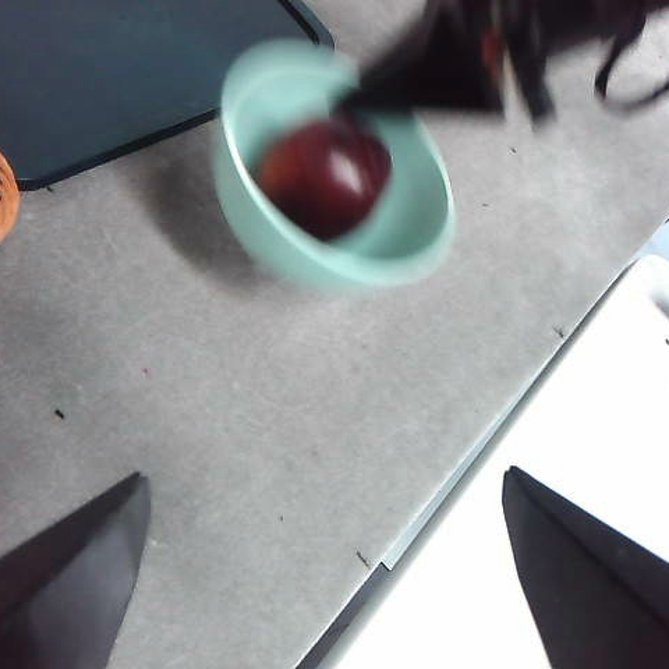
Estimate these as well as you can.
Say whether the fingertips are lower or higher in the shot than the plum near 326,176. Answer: Lower.
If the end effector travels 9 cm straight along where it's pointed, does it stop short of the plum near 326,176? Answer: Yes.
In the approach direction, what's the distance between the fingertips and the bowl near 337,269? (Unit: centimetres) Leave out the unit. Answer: 18.3
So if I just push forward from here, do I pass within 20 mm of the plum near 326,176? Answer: No.
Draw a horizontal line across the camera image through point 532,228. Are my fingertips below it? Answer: Yes.
